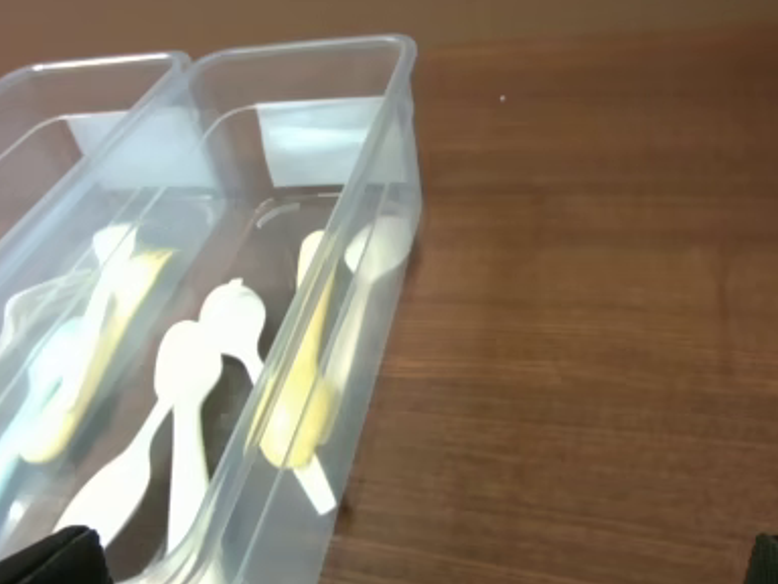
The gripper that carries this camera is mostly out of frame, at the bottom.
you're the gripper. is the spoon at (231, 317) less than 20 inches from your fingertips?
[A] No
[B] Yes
[B]

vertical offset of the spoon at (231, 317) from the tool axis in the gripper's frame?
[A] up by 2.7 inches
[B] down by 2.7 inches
[B]

